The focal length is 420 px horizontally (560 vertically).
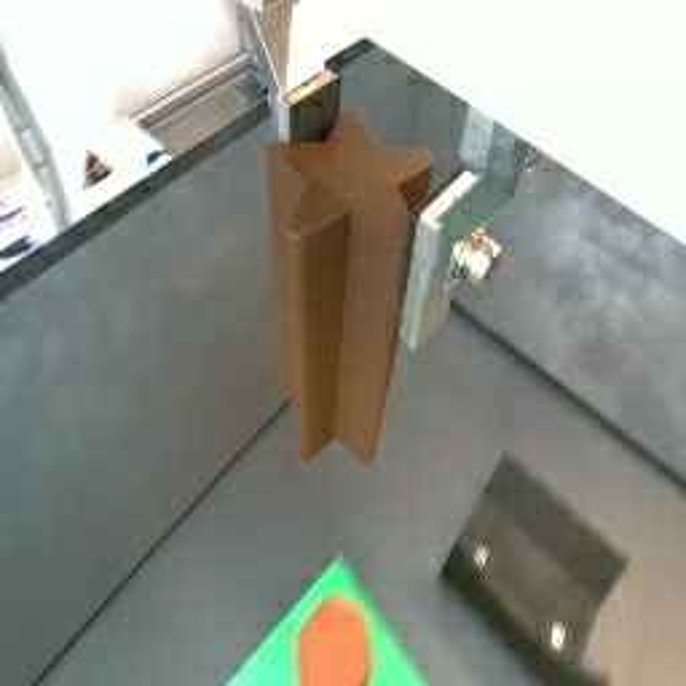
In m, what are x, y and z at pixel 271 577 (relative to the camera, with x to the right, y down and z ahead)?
(-0.059, 0.163, 0.391)

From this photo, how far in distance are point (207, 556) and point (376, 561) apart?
162 mm

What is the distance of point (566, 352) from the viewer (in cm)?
47.7

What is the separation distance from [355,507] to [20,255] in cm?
49.4

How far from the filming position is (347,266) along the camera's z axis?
12.7cm

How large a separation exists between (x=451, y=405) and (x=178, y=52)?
762 mm

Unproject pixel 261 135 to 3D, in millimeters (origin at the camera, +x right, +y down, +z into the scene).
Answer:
(-80, -172, 456)

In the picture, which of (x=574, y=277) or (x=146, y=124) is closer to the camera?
(x=574, y=277)

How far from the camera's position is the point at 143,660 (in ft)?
1.18

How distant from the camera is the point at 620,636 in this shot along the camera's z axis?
0.37 metres

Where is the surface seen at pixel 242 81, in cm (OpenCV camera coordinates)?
(-19.7, -42.3, 89.0)

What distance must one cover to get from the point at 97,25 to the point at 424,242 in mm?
875

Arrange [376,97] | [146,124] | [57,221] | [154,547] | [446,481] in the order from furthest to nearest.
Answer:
1. [146,124]
2. [376,97]
3. [57,221]
4. [446,481]
5. [154,547]

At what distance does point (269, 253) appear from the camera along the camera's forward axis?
461mm

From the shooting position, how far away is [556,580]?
38.3 centimetres

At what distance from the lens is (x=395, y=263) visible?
11.6cm

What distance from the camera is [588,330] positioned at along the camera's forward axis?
0.47 m

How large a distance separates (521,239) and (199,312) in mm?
377

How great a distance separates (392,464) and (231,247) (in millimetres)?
241

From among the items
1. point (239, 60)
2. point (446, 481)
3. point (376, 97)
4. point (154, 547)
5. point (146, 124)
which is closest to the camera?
point (154, 547)

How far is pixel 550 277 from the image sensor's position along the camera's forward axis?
48.7 cm

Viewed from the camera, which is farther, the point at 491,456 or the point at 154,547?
the point at 491,456

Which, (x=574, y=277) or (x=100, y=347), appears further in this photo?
(x=574, y=277)
